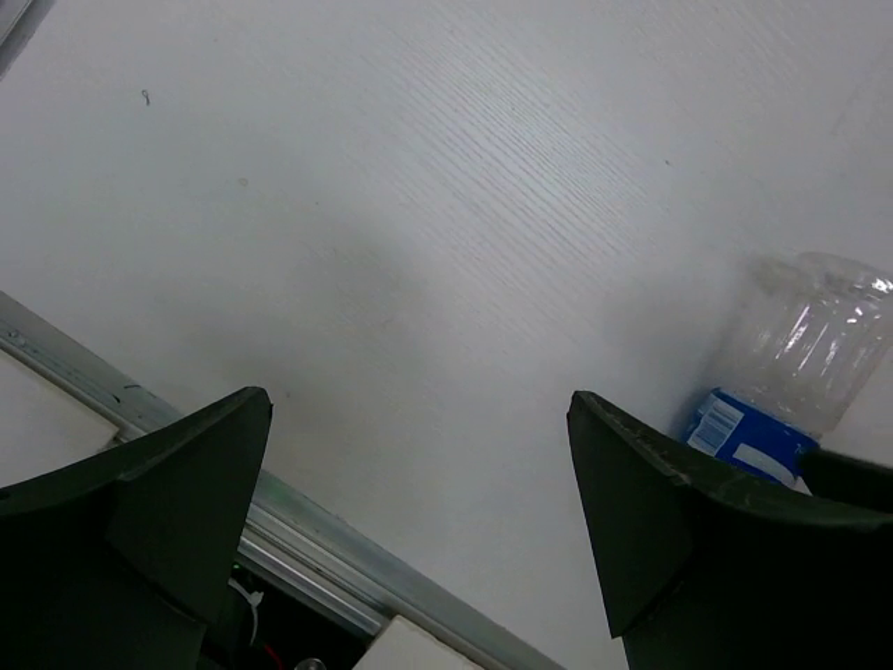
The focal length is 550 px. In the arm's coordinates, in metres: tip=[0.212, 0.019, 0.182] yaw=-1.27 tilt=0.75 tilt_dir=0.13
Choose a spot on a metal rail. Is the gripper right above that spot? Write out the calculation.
Metal rail: at (335, 545)
Going straight down, the gripper lands at: (381, 323)
Gap right in the image ≈ -0.030 m
Gap up in the image ≈ -0.141 m
Image right, in the arm's axes = (cos(yaw), sin(yaw)) = (cos(-1.27), sin(-1.27)) = (0.296, -0.955)
Image up, in the arm's axes = (-sin(yaw), cos(yaw)) = (0.955, 0.296)
Move = gap right × image right + gap up × image up = -0.030 × (0.296, -0.955) + (-0.141) × (0.955, 0.296) = (-0.144, -0.013) m
New position = tip + move = (0.212, 0.019) + (-0.144, -0.013) = (0.068, 0.006) m
Distance to move = √((-0.144)² + (-0.013)²) = 0.145 m
Lined up (within 0.02 m)? 0.145 ≥ 0.02, so no
